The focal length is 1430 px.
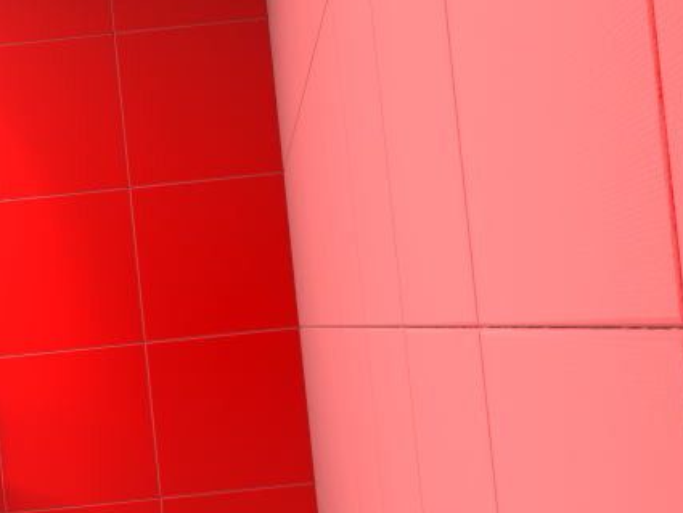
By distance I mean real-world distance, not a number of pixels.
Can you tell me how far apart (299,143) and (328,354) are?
0.59m

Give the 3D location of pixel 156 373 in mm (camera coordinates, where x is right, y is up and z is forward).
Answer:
(-592, -376, 4524)

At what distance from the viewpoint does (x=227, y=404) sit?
14.9ft

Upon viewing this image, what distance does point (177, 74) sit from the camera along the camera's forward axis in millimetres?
4578

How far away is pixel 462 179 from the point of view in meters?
1.09

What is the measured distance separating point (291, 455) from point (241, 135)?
3.40 ft

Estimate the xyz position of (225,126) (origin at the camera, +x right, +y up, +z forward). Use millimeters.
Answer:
(-373, 418, 4579)

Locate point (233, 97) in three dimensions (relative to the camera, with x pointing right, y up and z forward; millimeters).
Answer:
(-347, 510, 4584)

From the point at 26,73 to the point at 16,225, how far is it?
492 mm

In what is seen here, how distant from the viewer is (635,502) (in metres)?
0.68

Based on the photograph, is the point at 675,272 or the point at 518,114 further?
the point at 518,114

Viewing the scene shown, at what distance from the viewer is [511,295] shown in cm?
93

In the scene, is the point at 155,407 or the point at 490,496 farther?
the point at 155,407

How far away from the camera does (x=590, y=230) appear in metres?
0.71

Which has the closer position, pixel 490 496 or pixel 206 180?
pixel 490 496

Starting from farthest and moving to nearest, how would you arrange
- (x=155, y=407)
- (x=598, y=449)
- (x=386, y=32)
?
(x=155, y=407), (x=386, y=32), (x=598, y=449)

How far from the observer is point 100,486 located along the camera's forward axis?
14.8 ft

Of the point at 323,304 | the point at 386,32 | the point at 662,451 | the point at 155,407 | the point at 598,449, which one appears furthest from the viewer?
the point at 155,407

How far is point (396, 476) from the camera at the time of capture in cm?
183

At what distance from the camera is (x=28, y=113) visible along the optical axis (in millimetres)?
4539

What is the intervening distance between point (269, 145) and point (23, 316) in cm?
96

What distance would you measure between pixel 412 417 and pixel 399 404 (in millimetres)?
125

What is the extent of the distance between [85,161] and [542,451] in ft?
12.5
